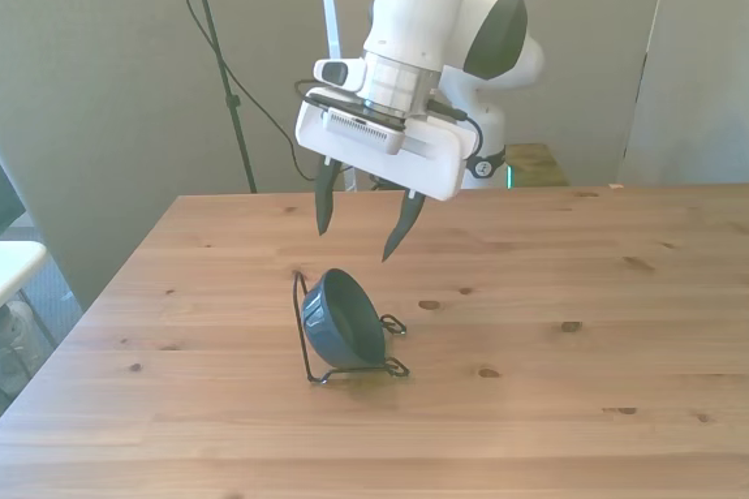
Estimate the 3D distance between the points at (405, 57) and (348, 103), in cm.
8.4
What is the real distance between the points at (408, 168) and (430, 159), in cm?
2.7
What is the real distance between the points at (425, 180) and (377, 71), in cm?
12.3
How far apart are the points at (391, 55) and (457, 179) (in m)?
0.145
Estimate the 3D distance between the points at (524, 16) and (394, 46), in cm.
17.6
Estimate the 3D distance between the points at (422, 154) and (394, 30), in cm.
12.7
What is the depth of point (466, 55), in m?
0.582
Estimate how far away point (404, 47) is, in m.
0.501
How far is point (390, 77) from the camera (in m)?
0.509
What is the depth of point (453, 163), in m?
0.533
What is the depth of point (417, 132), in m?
0.538
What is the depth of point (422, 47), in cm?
50.5
